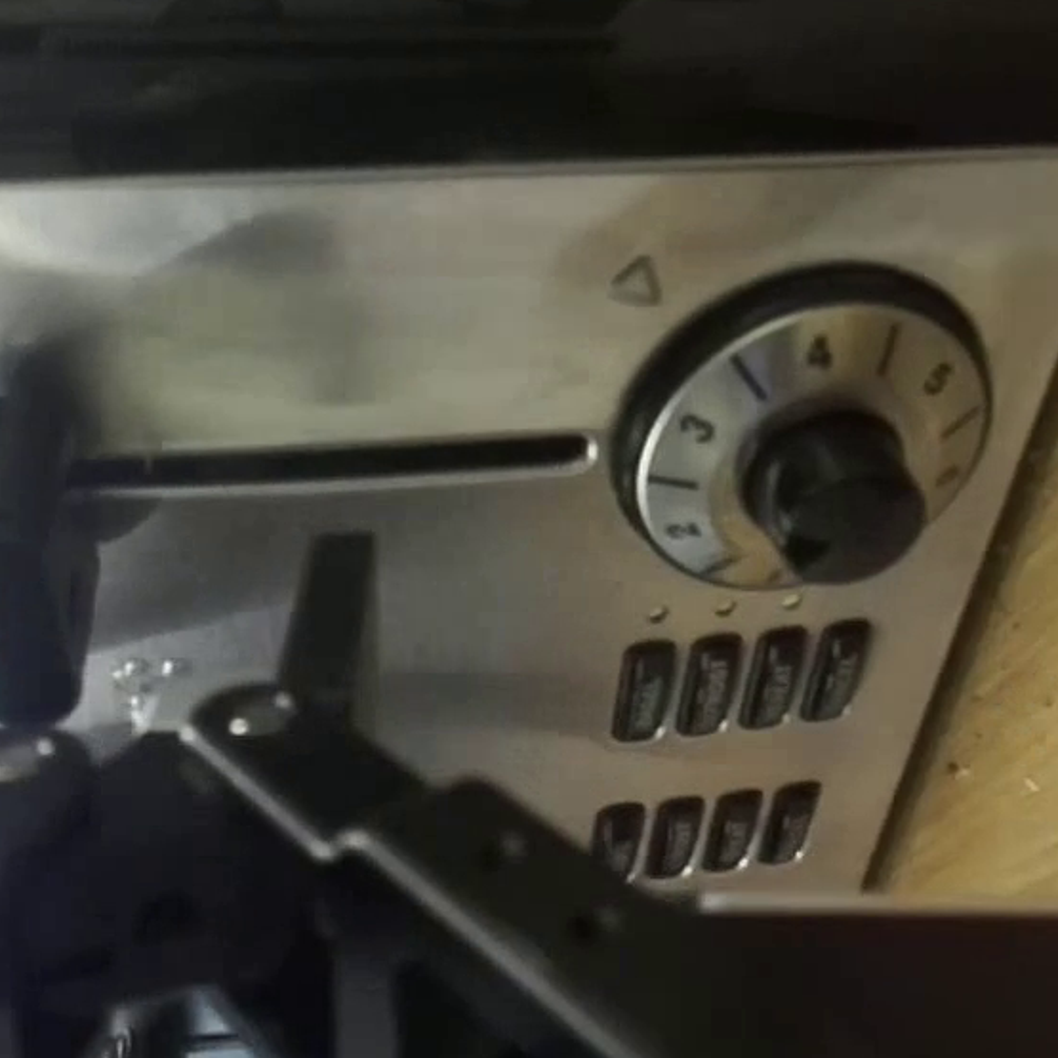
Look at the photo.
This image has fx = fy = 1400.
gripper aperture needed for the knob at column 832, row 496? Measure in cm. 1.8 cm
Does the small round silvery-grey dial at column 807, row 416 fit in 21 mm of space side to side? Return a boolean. False
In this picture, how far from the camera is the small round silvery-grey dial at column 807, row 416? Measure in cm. 17.0 cm
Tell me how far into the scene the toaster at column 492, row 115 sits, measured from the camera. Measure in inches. 5.8 in
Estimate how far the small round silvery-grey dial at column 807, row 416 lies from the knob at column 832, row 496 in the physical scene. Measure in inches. 0.4 in
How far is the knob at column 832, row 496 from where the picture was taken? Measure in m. 0.166 m
